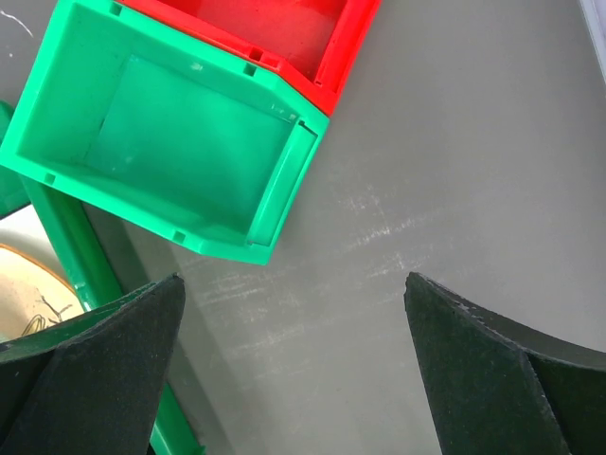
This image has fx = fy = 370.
left/right shift for the red bin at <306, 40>: Right: 0.7 centimeters
tool tip to the green tray at <142, 120> along axis: 18.3 centimeters
lateral move to align with the green tray at <142, 120>: Left: 12.7 centimeters
